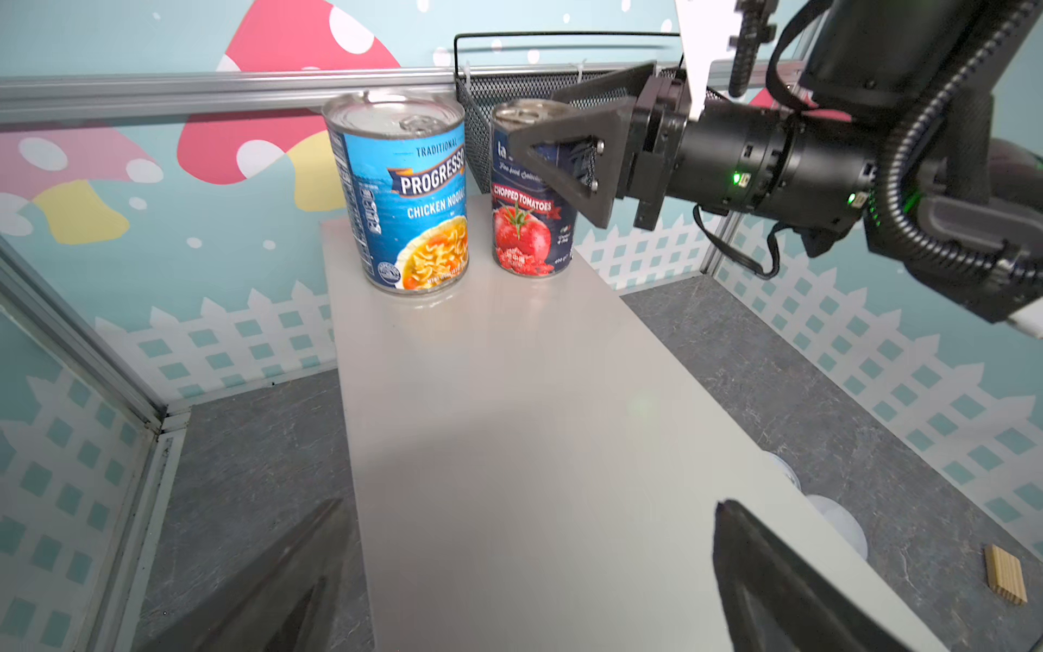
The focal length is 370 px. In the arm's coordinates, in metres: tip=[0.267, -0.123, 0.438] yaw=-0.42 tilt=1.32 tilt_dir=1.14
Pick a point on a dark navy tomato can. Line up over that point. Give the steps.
Dark navy tomato can: pixel (528, 226)
Going straight down, the gripper lands at: (512, 612)
Gap right in the image ~ 0.006 m
Gap up in the image ~ 0.212 m
Image right, in the arm's axes = (cos(yaw), sin(yaw)) = (cos(-0.42), sin(-0.42)) = (0.913, -0.408)
Image up, in the arm's axes = (-sin(yaw), cos(yaw)) = (0.408, 0.913)
Move = gap right * image right + gap up * image up = 0.006 * (0.913, -0.408) + 0.212 * (0.408, 0.913) = (0.092, 0.191) m
Target = tip + move = (0.267, -0.123) + (0.092, 0.191) = (0.359, 0.068) m
Distance to move = sqrt(0.092**2 + 0.191**2) = 0.212 m
Already lined up (within 0.02 m)? 0.212 >= 0.02, so no
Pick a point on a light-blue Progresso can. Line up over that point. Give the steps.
Light-blue Progresso can: pixel (406, 191)
Going straight down, the gripper lands at: (512, 612)
Gap right in the image ~ -0.073 m
Gap up in the image ~ 0.180 m
Image right, in the arm's axes = (cos(yaw), sin(yaw)) = (cos(-0.42), sin(-0.42)) = (0.913, -0.408)
Image up, in the arm's axes = (-sin(yaw), cos(yaw)) = (0.408, 0.913)
Move = gap right * image right + gap up * image up = -0.073 * (0.913, -0.408) + 0.180 * (0.408, 0.913) = (0.007, 0.194) m
Target = tip + move = (0.267, -0.123) + (0.007, 0.194) = (0.274, 0.071) m
Distance to move = sqrt(0.007**2 + 0.194**2) = 0.194 m
Already lined up (within 0.02 m)? 0.194 >= 0.02, so no
